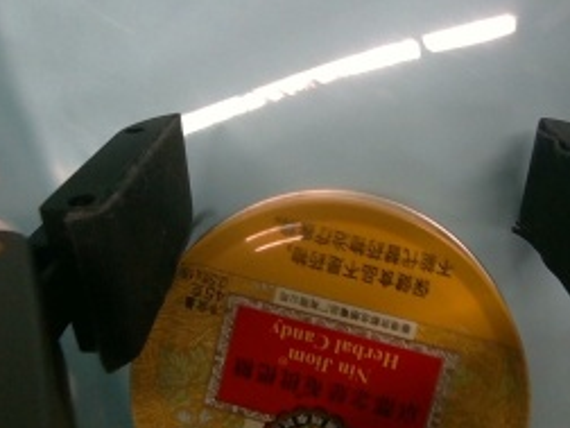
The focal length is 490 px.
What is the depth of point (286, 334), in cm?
8.1
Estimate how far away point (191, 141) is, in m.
0.104
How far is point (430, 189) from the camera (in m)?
0.104
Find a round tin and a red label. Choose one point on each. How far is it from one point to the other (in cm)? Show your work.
Round tin: at (333, 336), depth ≈ 7.9 cm
Red label: at (306, 365), depth ≈ 8.0 cm
Gap across the image ≈ 0.7 cm
Depth gap = 8.0 - 7.9 = 0.1 cm
Total distance = √(gap across the image² + depth gap²) = √(0.7² + 0.1²) = 0.7 cm
